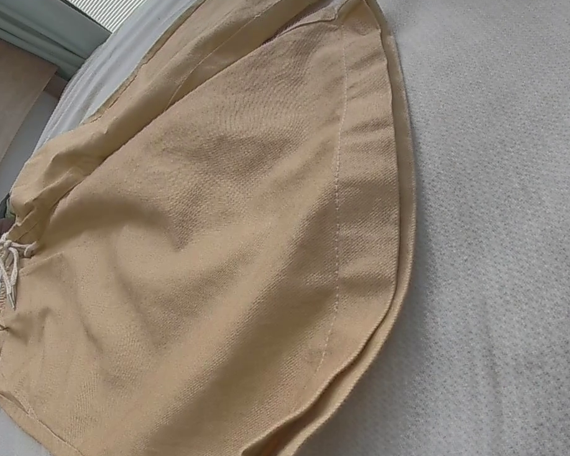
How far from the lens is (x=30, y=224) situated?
0.300 metres

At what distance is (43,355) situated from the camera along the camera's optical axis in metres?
0.213

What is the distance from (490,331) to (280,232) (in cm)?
7.6

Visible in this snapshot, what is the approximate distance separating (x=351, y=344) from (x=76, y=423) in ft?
0.590

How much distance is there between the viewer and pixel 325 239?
0.346 feet

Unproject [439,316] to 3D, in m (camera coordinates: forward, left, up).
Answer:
(0.082, -0.042, -0.022)

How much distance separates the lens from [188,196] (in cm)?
17.2

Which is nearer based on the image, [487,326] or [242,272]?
[487,326]

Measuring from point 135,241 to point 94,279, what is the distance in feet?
0.164

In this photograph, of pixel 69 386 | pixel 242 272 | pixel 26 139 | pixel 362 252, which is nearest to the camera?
pixel 362 252

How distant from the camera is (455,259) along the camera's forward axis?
8.8 cm

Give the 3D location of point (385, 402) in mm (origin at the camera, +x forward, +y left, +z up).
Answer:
(78, -29, -45)

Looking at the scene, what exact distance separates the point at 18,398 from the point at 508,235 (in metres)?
0.340

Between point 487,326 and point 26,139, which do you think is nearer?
point 487,326

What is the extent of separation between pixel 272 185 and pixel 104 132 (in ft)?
0.561

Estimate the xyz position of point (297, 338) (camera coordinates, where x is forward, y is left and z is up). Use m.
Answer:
(0.101, -0.005, -0.036)

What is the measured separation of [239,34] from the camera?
203 millimetres

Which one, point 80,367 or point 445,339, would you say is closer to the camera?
point 445,339

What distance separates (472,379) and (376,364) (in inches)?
1.03

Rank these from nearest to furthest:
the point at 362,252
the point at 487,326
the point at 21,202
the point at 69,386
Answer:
1. the point at 487,326
2. the point at 362,252
3. the point at 69,386
4. the point at 21,202

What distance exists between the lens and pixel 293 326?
0.102 m

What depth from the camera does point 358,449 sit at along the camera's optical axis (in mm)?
74

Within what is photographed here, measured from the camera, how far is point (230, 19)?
20.4cm
